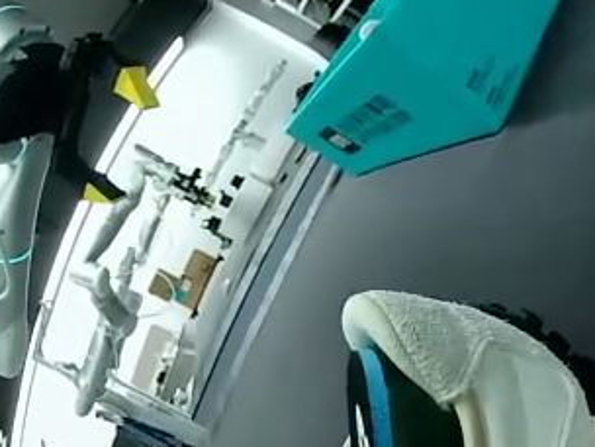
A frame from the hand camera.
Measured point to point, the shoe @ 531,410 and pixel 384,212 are 393 millimetres apart.
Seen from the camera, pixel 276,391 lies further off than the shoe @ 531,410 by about 430 millimetres.
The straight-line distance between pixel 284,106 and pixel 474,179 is 4613 millimetres.
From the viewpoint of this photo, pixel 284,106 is 4726 millimetres away.
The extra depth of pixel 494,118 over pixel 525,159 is 50 millimetres.
